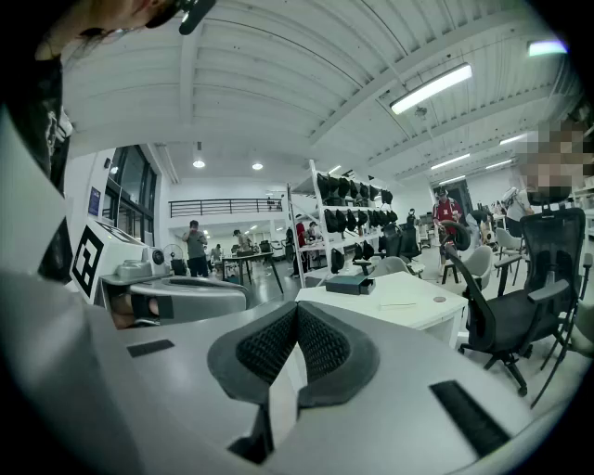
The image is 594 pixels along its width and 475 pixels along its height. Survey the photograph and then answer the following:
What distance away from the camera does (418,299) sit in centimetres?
51.4

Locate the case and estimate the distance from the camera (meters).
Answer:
(350, 284), 0.784 meters

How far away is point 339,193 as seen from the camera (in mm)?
1713

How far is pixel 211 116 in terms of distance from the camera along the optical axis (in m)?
1.407

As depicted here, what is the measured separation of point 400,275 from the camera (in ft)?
2.896

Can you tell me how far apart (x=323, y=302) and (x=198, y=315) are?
0.761m

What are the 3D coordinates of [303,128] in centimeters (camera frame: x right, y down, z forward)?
(8.3, -178.2, 204.4)

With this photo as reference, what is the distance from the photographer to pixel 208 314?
0.314ft

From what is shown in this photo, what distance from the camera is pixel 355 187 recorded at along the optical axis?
1.822 meters

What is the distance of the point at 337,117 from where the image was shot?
171.2cm

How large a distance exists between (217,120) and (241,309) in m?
2.451

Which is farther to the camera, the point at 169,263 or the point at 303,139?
the point at 169,263

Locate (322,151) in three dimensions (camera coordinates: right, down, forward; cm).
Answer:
(53.3, -180.4, 279.5)

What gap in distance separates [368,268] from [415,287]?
1.031 m

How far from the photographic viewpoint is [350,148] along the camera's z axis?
275.6 centimetres

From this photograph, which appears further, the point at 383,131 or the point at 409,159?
the point at 409,159

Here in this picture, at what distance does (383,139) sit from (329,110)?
1543 millimetres

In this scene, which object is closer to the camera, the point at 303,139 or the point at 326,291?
the point at 326,291
